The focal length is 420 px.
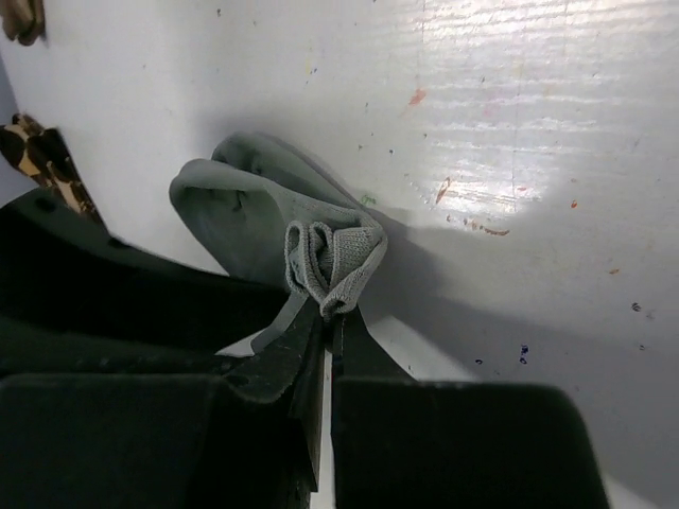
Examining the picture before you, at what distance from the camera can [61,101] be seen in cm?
36.9

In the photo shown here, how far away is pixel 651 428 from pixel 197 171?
0.559 feet

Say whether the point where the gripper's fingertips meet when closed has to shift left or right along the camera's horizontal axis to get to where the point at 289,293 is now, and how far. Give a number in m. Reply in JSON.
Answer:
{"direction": "left", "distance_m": 0.019}

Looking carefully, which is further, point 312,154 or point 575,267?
point 312,154

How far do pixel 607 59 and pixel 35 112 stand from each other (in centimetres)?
55.2

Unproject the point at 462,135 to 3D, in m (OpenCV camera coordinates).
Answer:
(0.030, -0.031, 0.111)

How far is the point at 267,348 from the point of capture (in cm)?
9.4

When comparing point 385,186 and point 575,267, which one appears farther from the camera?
point 385,186

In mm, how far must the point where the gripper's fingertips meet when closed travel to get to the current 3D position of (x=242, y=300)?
49

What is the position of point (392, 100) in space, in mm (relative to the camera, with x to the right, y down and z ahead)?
(13, -45, 123)

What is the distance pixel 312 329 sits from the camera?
0.106 metres

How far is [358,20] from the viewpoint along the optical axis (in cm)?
12.2

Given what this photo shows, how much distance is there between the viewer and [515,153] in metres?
0.102

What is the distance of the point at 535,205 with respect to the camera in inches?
4.05

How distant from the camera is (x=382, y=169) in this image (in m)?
0.134

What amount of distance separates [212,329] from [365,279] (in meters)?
0.088

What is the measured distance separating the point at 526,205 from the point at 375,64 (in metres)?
0.060

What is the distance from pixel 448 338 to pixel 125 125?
25.7cm

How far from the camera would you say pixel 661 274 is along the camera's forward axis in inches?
3.47

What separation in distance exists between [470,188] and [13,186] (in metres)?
0.667

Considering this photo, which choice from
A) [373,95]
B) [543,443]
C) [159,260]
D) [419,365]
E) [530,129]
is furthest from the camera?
[159,260]

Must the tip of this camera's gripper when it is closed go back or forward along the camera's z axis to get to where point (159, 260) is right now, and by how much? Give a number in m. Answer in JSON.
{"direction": "forward", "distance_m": 0.031}

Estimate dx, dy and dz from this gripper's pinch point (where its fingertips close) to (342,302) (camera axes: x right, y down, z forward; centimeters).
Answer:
(0.4, -0.3, -2.2)

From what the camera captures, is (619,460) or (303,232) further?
(303,232)

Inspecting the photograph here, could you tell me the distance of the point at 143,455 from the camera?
30 mm

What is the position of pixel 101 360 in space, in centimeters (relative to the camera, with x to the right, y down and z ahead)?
(-7.7, 3.4, 13.0)

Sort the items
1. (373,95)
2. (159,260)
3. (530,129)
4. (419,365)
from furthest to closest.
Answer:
(159,260) → (419,365) → (373,95) → (530,129)
